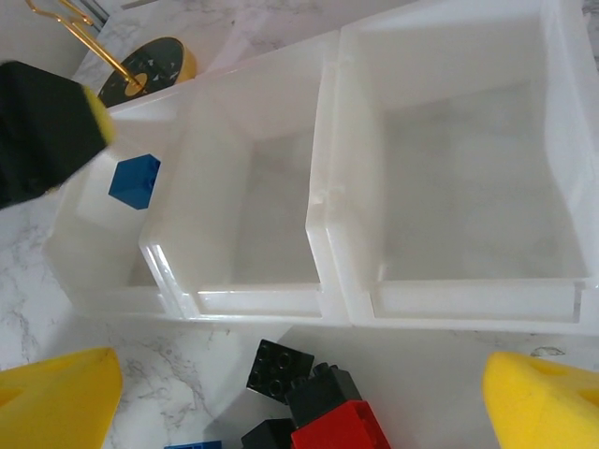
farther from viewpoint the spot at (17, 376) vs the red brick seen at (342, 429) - The red brick seen at (342, 429)
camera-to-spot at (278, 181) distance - 0.311 metres
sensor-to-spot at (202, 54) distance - 0.454 metres
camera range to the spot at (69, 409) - 0.075 metres
